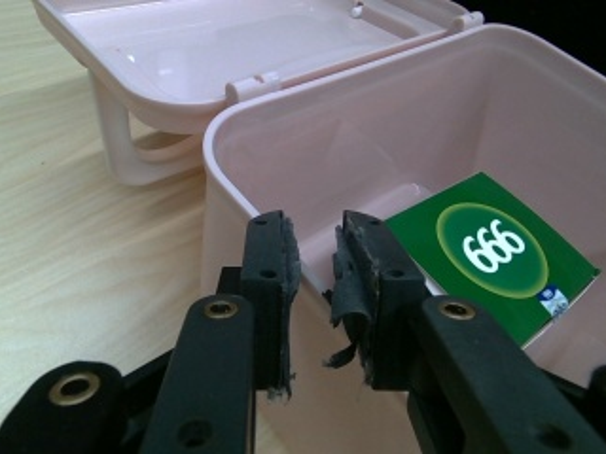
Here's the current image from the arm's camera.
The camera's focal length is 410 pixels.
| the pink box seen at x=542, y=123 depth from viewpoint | 25 cm. |
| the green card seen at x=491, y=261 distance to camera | 19 cm. |
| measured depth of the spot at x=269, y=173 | 18 cm. |
